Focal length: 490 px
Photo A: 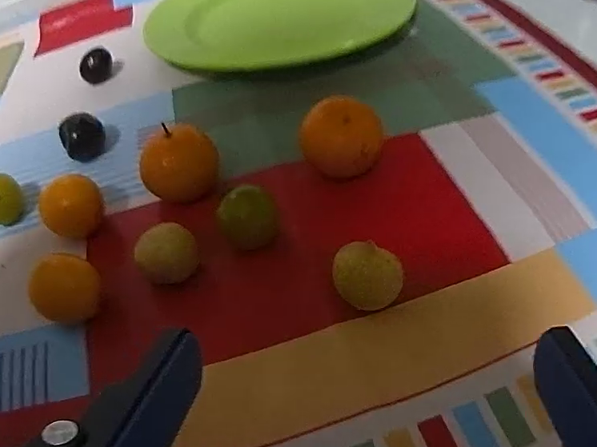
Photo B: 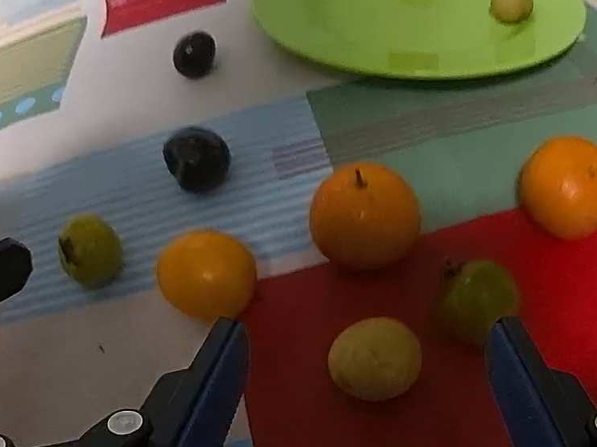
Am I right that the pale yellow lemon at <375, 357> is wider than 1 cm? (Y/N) Y.
